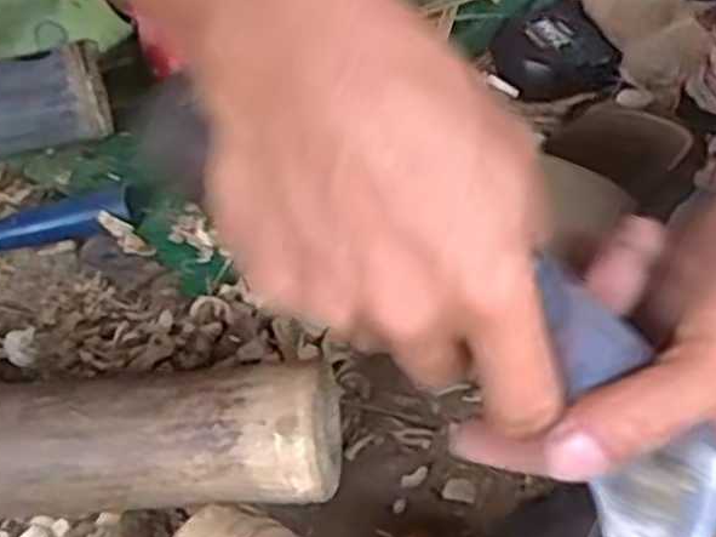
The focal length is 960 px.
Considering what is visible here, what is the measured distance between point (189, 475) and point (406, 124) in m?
0.224

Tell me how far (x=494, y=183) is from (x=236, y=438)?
0.203 metres

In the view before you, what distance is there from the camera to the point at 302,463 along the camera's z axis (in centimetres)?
40.3

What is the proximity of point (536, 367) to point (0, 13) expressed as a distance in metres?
0.652

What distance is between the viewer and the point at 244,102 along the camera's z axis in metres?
0.248

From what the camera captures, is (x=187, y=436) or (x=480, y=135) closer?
(x=480, y=135)

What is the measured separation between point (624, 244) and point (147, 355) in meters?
0.300

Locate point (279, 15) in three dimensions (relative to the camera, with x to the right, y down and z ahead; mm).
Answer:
(-20, -64, 243)

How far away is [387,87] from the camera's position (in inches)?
9.48

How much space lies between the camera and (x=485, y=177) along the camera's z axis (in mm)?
246

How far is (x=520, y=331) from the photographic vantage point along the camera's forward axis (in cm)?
25.6

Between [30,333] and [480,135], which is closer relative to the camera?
[480,135]

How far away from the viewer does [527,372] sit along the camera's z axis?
26.5 centimetres

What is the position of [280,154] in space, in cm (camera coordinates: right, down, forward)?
(-2.0, -2.9, 24.8)

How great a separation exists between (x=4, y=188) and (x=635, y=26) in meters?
0.476

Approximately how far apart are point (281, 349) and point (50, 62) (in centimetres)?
32.2

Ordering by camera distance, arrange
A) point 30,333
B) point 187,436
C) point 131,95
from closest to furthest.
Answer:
1. point 187,436
2. point 30,333
3. point 131,95

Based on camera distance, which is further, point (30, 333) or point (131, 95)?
point (131, 95)

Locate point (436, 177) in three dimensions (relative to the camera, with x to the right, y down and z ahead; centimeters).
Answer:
(2.0, -2.3, 24.2)

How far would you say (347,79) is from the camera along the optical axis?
0.786 ft

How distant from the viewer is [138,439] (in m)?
0.404

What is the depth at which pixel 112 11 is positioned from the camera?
767mm

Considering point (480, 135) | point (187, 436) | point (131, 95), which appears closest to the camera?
point (480, 135)
